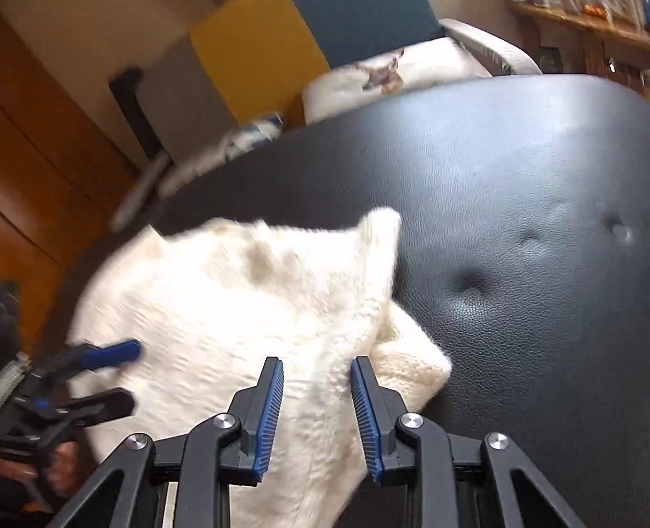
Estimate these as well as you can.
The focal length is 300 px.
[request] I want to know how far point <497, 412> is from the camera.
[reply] 13.7 cm
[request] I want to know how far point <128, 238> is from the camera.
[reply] 58.6 cm
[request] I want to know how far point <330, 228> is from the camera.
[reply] 29.0 cm
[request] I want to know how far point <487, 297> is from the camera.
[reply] 18.3 cm
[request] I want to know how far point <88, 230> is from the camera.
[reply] 111.1 cm
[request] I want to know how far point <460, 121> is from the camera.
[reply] 30.8 cm
